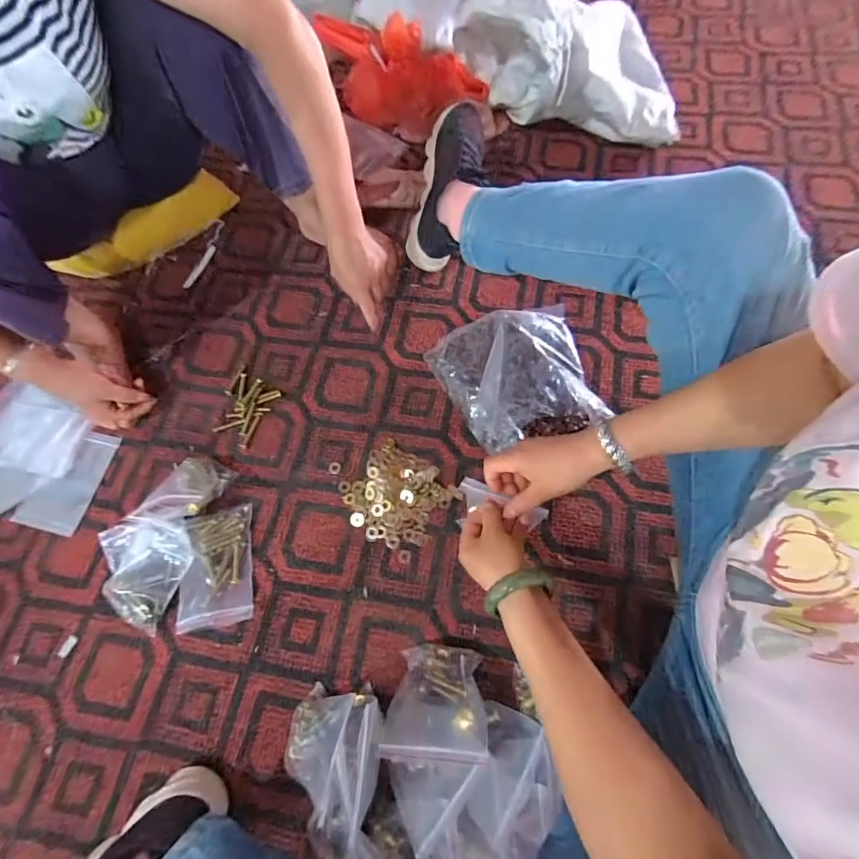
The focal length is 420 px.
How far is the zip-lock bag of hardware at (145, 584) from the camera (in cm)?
53.5
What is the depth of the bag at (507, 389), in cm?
59.6
